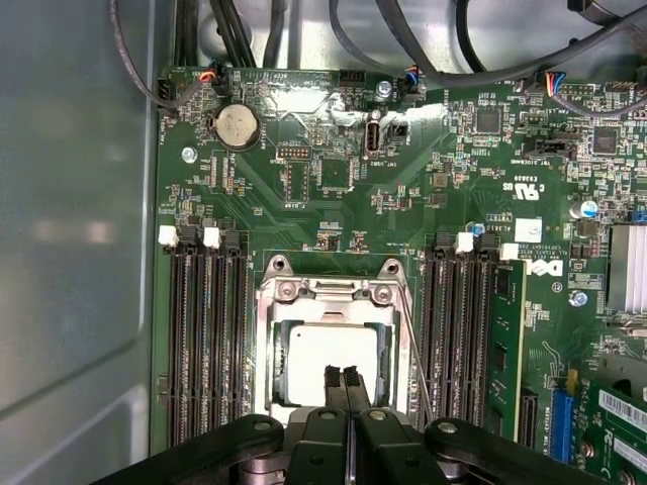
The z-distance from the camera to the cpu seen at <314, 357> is 19.3 centimetres.
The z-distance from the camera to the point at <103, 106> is 15.6 centimetres.
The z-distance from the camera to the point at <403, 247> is 20.0 centimetres.
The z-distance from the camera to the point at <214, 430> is 10.3 centimetres.
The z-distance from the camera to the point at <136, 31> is 17.9 centimetres.
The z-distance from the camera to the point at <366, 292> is 19.7 centimetres.
